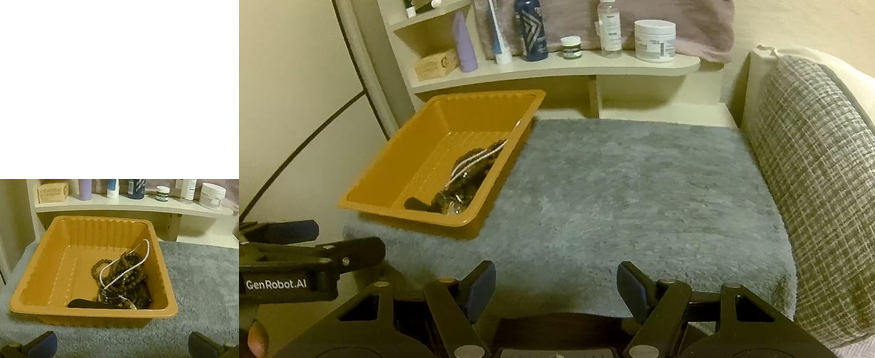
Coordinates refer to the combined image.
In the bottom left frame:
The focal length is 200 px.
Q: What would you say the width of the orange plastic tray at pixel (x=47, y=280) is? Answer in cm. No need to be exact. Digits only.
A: 22
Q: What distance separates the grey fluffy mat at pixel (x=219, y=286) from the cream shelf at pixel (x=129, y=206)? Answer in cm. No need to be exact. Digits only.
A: 26
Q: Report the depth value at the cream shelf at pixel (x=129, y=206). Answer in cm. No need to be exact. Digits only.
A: 43
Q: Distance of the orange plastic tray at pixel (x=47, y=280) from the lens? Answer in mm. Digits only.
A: 330
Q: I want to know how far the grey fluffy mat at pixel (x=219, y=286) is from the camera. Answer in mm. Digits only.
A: 384
